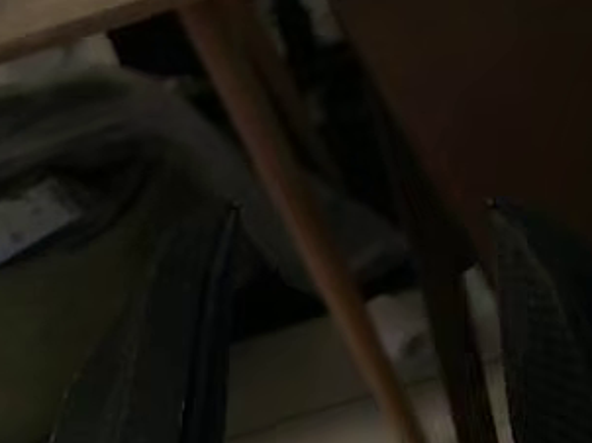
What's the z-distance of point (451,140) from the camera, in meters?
approx. 0.381 m
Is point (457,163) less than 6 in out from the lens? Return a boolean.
false
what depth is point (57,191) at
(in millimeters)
approx. 965 mm
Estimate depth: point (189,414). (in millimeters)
approx. 74 mm
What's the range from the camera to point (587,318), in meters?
approx. 0.083 m
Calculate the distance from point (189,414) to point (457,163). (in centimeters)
approx. 30.7 cm
